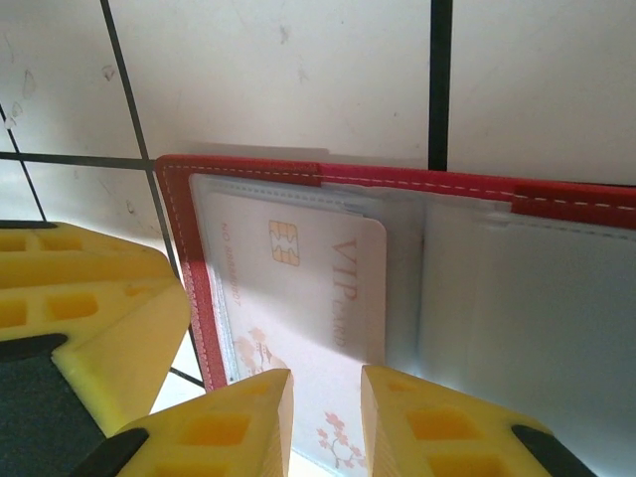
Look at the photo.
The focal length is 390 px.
With the gripper as reference, the gold chip sits to the left.
The left-right offset of the pale credit card with respect to the end effector is 7 mm left.
Only counting the approach direction, the gold chip is forward of the fingertip plane by 24 mm.
